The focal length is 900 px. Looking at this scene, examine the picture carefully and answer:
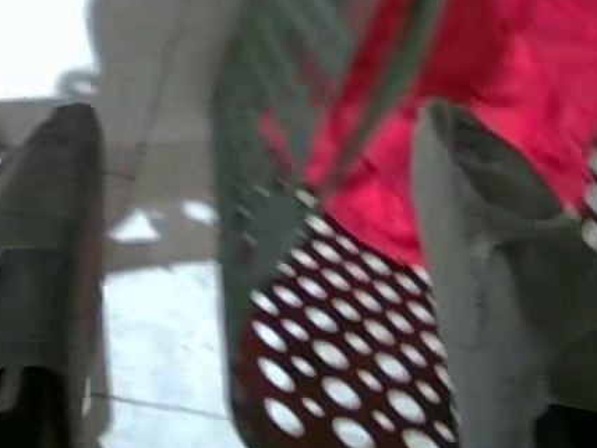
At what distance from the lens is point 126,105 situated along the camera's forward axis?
0.614m

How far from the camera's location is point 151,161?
25.24 inches

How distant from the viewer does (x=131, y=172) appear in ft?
2.115

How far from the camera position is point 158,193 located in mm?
652
